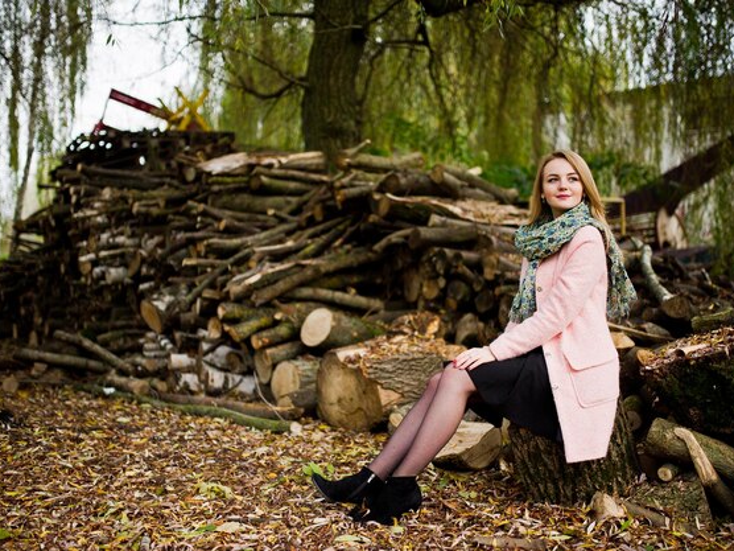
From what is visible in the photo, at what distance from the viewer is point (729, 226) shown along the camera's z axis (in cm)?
537

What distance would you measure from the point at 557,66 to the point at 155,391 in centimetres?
524

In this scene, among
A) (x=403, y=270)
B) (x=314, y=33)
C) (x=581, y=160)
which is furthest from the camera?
(x=314, y=33)

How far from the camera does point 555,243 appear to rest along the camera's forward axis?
297cm

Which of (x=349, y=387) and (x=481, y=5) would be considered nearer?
(x=349, y=387)

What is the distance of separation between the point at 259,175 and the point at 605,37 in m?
3.49

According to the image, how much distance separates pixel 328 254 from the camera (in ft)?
18.7

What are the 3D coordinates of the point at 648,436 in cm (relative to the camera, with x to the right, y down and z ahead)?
(123, 70, 311)

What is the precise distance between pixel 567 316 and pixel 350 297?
2.74 m

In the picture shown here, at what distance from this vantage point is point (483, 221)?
551cm

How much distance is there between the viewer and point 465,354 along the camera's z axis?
2.98 m

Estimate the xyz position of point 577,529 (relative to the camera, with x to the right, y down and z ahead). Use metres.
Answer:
(0.83, 1.00, 2.82)

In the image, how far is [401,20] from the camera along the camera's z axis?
306 inches

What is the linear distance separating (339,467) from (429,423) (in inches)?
37.9

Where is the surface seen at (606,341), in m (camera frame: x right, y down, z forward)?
(0.97, 0.27, 2.89)

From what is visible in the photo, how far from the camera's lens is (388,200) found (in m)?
5.31

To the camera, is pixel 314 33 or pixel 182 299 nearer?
pixel 182 299

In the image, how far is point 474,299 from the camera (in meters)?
4.93

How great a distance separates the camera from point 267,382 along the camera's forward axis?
513cm

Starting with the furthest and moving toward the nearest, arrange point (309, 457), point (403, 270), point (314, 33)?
point (314, 33), point (403, 270), point (309, 457)

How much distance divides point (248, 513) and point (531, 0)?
5374 millimetres

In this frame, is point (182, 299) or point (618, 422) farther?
point (182, 299)

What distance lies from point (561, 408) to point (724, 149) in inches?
138
